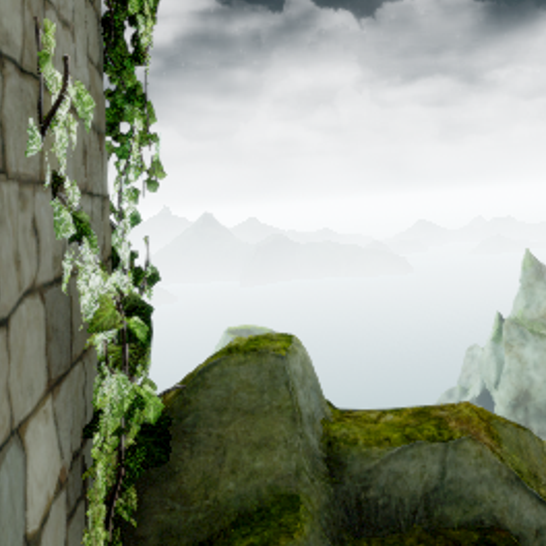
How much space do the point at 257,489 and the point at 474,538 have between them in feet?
3.45

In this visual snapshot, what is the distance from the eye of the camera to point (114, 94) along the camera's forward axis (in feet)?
14.1

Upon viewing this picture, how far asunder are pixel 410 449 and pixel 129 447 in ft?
4.30

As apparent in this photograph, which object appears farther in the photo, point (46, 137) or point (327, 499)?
point (327, 499)

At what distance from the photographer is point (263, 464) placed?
334 centimetres

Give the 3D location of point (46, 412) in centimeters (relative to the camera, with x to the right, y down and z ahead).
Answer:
(-72, 43, 258)

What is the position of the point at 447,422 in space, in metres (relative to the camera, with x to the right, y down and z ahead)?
(0.96, 0.77, 3.63)

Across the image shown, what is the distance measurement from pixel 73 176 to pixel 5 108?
3.32ft

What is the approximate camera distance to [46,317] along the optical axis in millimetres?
2539

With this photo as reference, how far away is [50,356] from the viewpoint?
2605 mm

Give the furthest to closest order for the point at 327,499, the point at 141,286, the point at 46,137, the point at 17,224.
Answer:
the point at 141,286, the point at 327,499, the point at 46,137, the point at 17,224

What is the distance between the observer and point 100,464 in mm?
3052

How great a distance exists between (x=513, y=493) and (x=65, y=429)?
2.14 metres

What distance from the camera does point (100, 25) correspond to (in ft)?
13.2

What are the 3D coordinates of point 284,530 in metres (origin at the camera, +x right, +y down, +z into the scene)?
(0.10, 1.04, 3.11)

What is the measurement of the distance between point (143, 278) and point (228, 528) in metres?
1.58

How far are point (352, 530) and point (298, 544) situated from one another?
483 millimetres

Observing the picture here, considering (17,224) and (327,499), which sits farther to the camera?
(327,499)

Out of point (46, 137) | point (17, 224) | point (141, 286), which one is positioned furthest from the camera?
point (141, 286)

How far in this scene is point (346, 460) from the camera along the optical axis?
3.47 metres

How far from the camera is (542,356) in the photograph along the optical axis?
68.9 meters

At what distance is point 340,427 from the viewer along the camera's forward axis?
364cm
